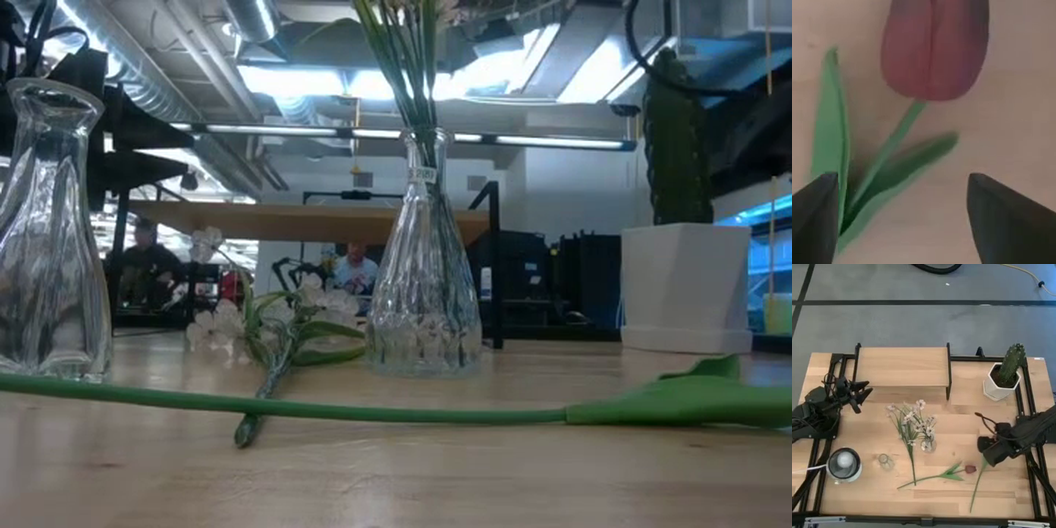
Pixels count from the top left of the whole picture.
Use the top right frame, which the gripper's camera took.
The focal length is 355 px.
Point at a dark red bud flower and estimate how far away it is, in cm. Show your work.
Pixel: (934, 32)
Edge pixels: (884, 30), (988, 39)
Span in pixels = √((988 - 884)² + (39 - 30)²) = 104 px
True span ≈ 3.6 cm
Depth = focal length × true span / span in pixels = 355 × 3.6 / 104 = 12.3 cm
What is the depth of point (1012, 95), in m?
0.150
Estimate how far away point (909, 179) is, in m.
0.157
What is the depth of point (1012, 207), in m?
0.076
